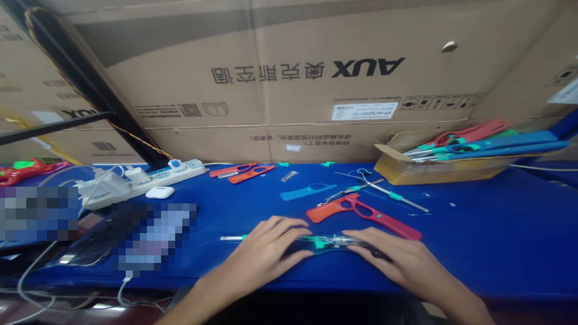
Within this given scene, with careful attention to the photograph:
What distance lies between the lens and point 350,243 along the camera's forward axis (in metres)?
0.259

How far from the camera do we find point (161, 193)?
386mm

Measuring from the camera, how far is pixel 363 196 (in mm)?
406

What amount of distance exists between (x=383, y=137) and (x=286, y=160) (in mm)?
290

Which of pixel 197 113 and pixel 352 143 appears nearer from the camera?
pixel 197 113

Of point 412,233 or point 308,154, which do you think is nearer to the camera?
point 412,233

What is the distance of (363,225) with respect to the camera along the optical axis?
0.317 m

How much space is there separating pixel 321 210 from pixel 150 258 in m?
0.334

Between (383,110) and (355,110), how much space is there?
0.065m

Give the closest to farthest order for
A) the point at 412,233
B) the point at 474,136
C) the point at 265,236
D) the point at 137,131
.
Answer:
the point at 265,236 → the point at 412,233 → the point at 474,136 → the point at 137,131

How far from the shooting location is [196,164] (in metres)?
0.486

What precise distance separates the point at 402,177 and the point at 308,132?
0.281m

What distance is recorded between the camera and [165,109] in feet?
1.346

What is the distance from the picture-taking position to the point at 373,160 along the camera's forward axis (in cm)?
55.0

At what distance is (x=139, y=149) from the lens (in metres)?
0.479

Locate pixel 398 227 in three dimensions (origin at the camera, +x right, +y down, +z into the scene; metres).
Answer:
(0.210, 0.165, 0.312)

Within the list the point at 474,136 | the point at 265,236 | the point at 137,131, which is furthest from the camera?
the point at 137,131

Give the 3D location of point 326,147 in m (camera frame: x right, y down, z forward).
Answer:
(0.112, -0.057, 0.497)

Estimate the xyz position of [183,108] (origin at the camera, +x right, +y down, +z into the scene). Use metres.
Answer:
(-0.264, -0.177, 0.405)

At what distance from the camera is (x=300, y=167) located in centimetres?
51.1

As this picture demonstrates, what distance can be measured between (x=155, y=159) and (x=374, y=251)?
66.1cm

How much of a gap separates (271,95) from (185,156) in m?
0.381
